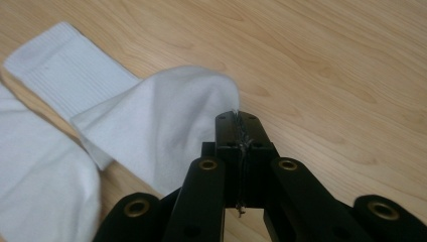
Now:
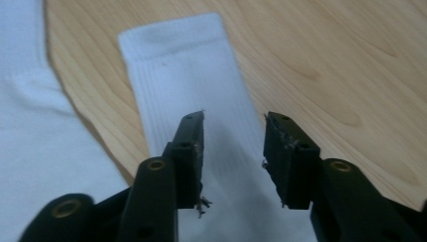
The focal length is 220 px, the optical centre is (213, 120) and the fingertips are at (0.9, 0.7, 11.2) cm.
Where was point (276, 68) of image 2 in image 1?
[163, 47]
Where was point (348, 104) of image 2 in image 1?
[217, 58]
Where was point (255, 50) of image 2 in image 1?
[146, 40]
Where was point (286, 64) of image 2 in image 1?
[170, 43]
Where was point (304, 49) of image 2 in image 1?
[181, 31]
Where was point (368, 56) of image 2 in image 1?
[225, 25]
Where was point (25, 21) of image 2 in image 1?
out of view
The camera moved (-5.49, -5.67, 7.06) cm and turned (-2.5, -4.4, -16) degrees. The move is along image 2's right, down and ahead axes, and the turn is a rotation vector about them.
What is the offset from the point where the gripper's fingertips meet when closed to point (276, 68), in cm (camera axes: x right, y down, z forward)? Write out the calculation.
Match in image 1: (163, 47)
Lens distortion: small
Corrected for the turn = (163, 47) rotated by (2.5, 4.4, 16) degrees = (203, 28)
Parallax in x = 203 - 276 = -73 px
Pixels from centre = 203 - 213 = -10 px
Depth = (focal length * move right - pixels from centre * move ahead) / parallax = (220 * (-5.49) - (-10) * 7.06) / (-73) = (-1207.8 - (-70.6)) / (-73) = -1137.2 / (-73) = 15.6 cm
Right of the camera = (x - centre x) * depth / focal length = (276 - 213) * 15.6 / 220 = 4.5 cm
Down from the camera = (y - centre y) * depth / focal length = (68 - 120) * 15.6 / 220 = -3.7 cm
From the fingertips = (right, down, depth) - fingertips = (4.5, -3.7, 15.6) - (0.9, 0.7, 11.2) = (3.6, -4.4, 4.4) cm
Is that point where the fingertips would close? no
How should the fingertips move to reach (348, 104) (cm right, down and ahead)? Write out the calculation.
Match in image 1: (217, 58)
Lens distortion: small
Corrected for the turn = (217, 58) rotated by (2.5, 4.4, 16) degrees = (253, 53)
Parallax in x = 253 - 348 = -95 px
Pixels from centre = 253 - 213 = 40 px
Depth = (focal length * move right - pixels from centre * move ahead) / parallax = (220 * (-5.49) - 40 * 7.06) / (-95) = (-1207.8 - 282.4) / (-95) = -1490.2 / (-95) = 15.7 cm
Right of the camera ~ 9.8 cm
Down from the camera ~ -1.2 cm
From the fingertips = (right, down, depth) - fingertips = (9.8, -1.2, 15.7) - (0.9, 0.7, 11.2) = (8.9, -1.9, 4.5) cm
Is that point where the fingertips would close? no
